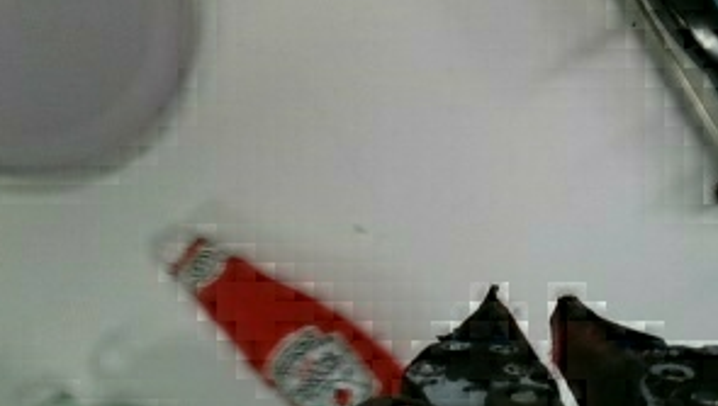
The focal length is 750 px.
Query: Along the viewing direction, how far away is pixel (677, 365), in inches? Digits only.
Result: 5.0
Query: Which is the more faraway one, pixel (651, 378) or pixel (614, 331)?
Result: pixel (614, 331)
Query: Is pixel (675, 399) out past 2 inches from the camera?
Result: Yes
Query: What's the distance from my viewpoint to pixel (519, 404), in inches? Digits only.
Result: 4.3
